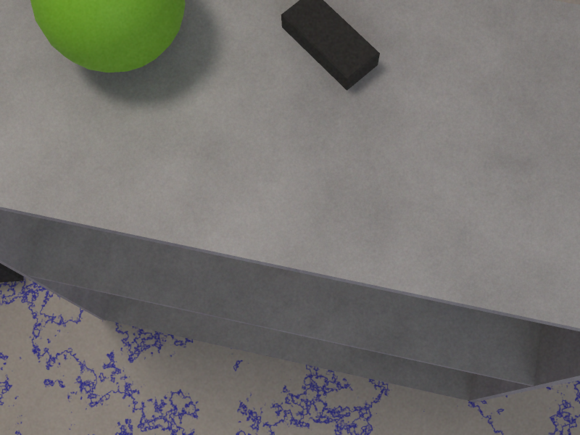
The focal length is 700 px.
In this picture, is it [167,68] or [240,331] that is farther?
[240,331]

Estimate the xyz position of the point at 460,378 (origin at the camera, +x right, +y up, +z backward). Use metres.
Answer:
(0.208, -0.197, -0.859)

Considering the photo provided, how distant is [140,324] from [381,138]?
0.57m

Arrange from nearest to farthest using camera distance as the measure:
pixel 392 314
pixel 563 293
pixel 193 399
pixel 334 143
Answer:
pixel 563 293
pixel 334 143
pixel 392 314
pixel 193 399

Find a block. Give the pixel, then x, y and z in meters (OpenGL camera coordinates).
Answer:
(330,40), at (0.023, 0.102, -0.404)

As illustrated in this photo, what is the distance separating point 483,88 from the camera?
40.9 cm

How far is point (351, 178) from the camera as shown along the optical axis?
395mm

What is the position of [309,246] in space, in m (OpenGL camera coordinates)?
(0.011, -0.016, -0.384)

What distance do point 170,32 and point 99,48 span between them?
0.04 meters

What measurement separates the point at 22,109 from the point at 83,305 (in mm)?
435

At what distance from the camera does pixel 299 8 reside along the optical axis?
1.349 ft

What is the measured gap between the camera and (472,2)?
0.43 m

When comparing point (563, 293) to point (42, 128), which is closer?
point (563, 293)

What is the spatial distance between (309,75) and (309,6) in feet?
0.13

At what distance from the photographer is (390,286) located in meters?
0.38

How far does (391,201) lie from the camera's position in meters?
0.39

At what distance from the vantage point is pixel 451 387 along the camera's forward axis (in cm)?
85.6

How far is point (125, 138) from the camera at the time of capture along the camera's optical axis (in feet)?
1.33
